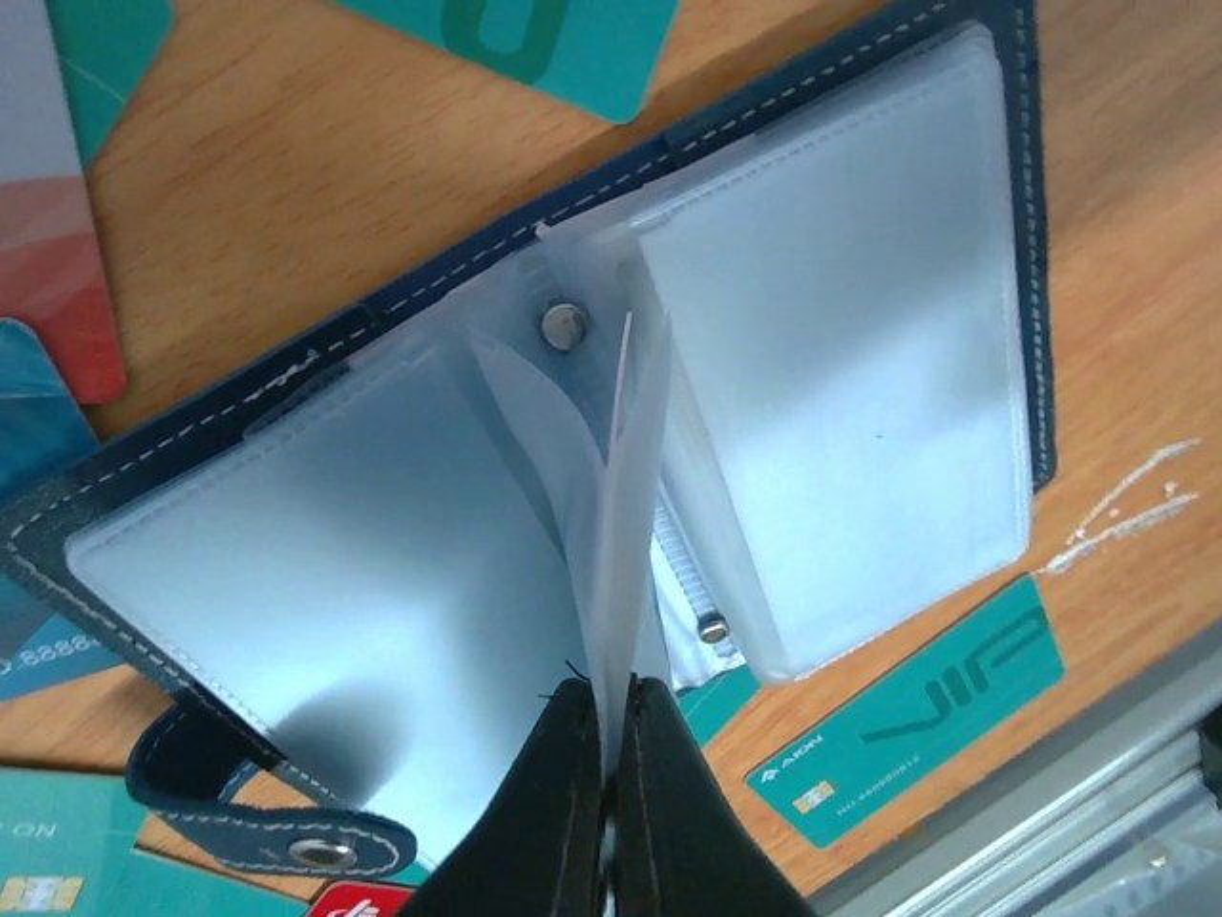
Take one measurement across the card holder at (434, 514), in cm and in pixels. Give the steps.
Real size ~ 15.6 cm
Opposite edges: (192, 704), (1041, 235)
Apparent size = sqrt((1041 - 192)**2 + (704 - 235)**2) = 970 px
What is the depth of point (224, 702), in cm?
11.0
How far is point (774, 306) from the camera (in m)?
0.103
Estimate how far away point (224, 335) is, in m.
0.094
